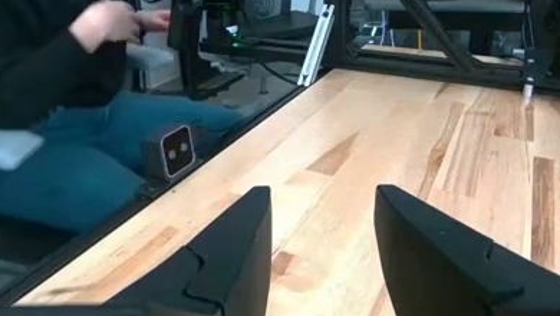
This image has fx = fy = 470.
what is distance of the surface at 448,219 to the camera
Measure in millimeters. Roughly is fine. Reply in plain English.
=> As far as I can tell, the surface at 448,219 is 86 mm from the camera.
Are the camera and the surface at 329,177 more than 190 mm apart?
=> Yes
Which has the larger distance to the camera, the surface at 318,89 or the surface at 295,68? Reply in plain English.
=> Comparing how far the surface at 318,89 and the surface at 295,68 are from the camera, the farther is the surface at 295,68.
Which one's nearer, the surface at 534,82 or the surface at 488,206? Reply in plain English.
=> In the comparison between the surface at 534,82 and the surface at 488,206, the closer to the camera is the surface at 488,206.
What's the z-distance of the surface at 300,312 from the camera, in millimeters? Roughly is fine. Reply in plain English.
=> Measured from the camera, the surface at 300,312 is 317 mm away.
How far is the surface at 300,312 away from the surface at 534,82, in millimeters? Roughly is fine. Reply in plain English.
=> The actual distance between the surface at 300,312 and the surface at 534,82 is close to 544 mm.
Determine the distance from the surface at 488,206 to the surface at 295,68. Measure in millimeters. Roughly is fine. Reply in plain English.
=> Going straight from the surface at 488,206 to the surface at 295,68 covers 502 mm.
